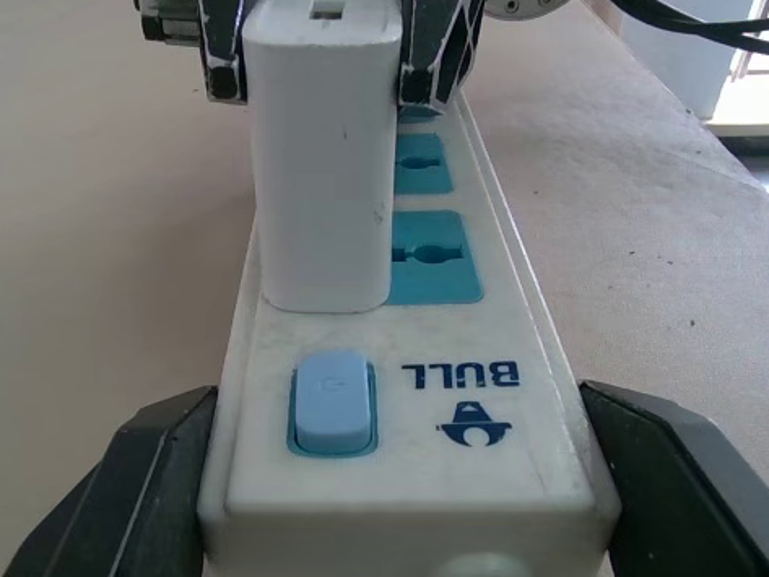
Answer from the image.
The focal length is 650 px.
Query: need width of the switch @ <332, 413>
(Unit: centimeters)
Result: 1.1 cm
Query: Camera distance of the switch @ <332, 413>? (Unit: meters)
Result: 0.094 m
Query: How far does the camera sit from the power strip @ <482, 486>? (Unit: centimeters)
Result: 8.7 cm
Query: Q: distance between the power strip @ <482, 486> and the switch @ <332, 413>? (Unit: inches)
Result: 0.9 in
